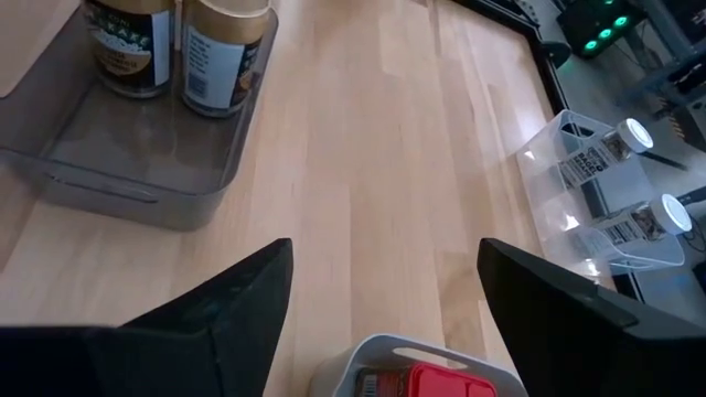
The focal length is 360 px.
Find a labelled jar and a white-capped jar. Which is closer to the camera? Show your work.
Labelled jar: at (128, 23), depth ≈ 23.8 cm
White-capped jar: at (609, 149), depth ≈ 46.6 cm
Comparison: 23.8 < 46.6
Closer: labelled jar
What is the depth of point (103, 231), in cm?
25.4
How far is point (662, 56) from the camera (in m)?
3.071
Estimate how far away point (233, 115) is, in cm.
33.5
